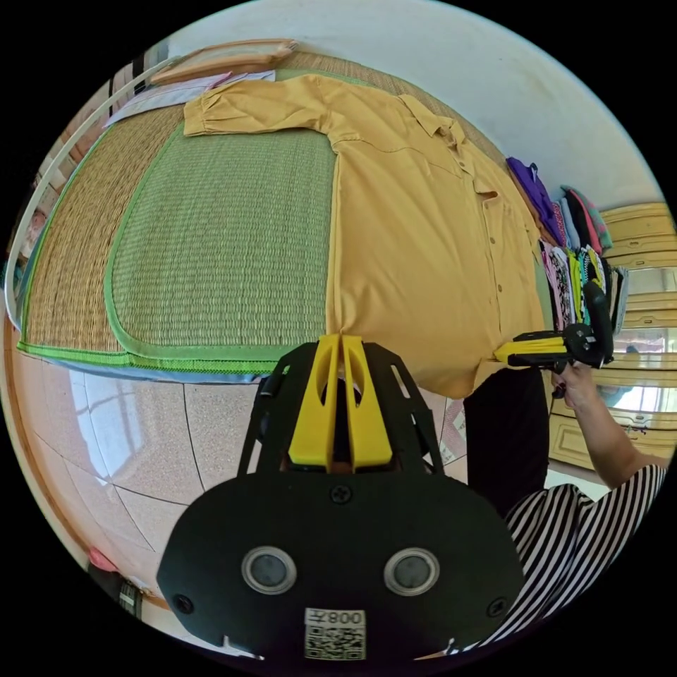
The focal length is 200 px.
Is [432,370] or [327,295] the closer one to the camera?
[327,295]

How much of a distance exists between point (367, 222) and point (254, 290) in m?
0.162

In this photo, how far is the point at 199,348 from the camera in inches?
6.62

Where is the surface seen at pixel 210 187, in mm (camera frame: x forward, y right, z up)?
(164, -158, 191)

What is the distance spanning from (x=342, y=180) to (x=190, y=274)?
8.60 inches

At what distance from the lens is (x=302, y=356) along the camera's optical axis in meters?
0.103

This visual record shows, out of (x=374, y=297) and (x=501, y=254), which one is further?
(x=501, y=254)

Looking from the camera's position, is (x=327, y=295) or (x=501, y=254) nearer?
(x=327, y=295)

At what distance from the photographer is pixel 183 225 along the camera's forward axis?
0.157 m

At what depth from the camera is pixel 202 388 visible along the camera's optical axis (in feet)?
2.160

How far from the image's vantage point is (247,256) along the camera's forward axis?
182 millimetres

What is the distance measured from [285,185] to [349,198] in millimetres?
83

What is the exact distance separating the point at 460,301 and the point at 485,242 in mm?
196

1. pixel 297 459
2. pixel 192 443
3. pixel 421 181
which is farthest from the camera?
pixel 192 443

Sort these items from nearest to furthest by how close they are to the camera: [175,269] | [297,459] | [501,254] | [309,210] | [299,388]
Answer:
1. [297,459]
2. [299,388]
3. [175,269]
4. [309,210]
5. [501,254]

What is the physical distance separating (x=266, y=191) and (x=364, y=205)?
0.127 meters

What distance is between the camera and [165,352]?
0.157m

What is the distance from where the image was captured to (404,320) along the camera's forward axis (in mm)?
243

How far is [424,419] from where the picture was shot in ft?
0.241

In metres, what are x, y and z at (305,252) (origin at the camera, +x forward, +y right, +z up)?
(0.202, -0.039, 0.100)

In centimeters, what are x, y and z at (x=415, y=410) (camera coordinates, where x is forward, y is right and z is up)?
(7.7, 3.1, -2.7)

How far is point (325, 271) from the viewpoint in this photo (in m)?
0.207

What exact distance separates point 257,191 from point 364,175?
15.3cm
